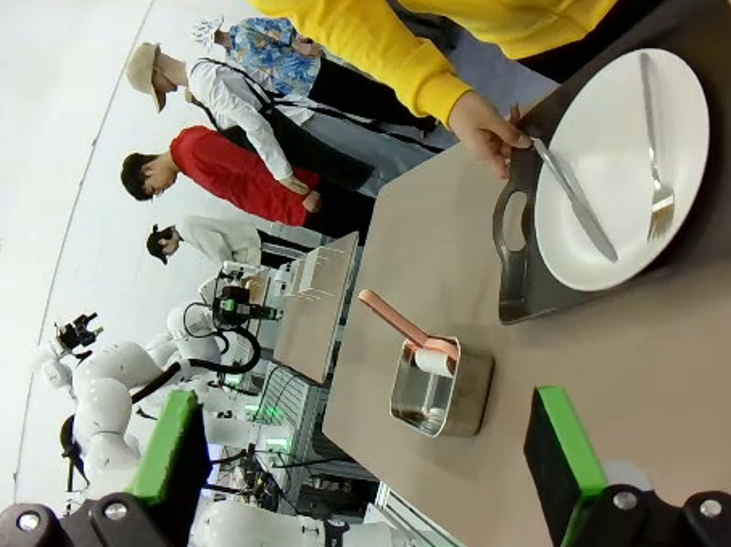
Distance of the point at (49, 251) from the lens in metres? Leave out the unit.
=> 4.192
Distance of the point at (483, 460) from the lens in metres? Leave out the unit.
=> 0.668
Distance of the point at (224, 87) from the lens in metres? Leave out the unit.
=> 1.968
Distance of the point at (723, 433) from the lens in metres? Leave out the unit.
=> 0.369
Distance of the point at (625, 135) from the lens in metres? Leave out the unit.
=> 0.549
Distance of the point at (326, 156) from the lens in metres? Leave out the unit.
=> 2.150
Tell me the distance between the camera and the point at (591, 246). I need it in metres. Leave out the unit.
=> 0.561
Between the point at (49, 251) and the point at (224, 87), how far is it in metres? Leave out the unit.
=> 3.042
